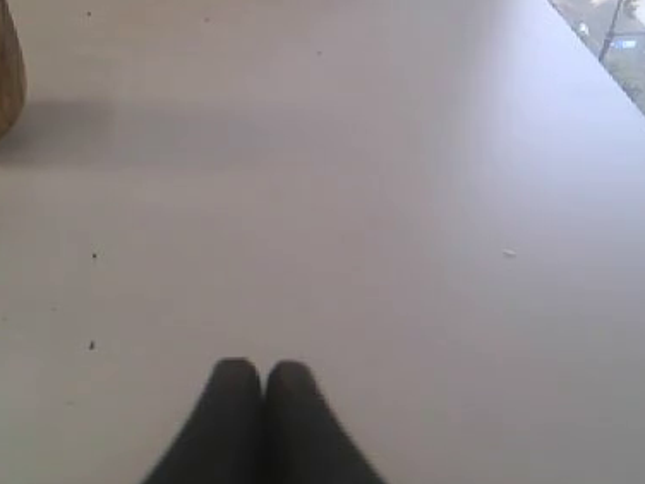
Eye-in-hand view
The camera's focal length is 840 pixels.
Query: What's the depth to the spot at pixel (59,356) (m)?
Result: 0.34 meters.
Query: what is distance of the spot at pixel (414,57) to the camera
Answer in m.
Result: 0.59 meters.
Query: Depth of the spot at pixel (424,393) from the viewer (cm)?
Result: 34 centimeters.
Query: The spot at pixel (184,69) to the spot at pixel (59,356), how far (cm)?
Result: 27 centimeters.
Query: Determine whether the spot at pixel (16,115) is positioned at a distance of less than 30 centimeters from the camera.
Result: No.
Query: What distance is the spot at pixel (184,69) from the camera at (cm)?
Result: 55 centimeters.
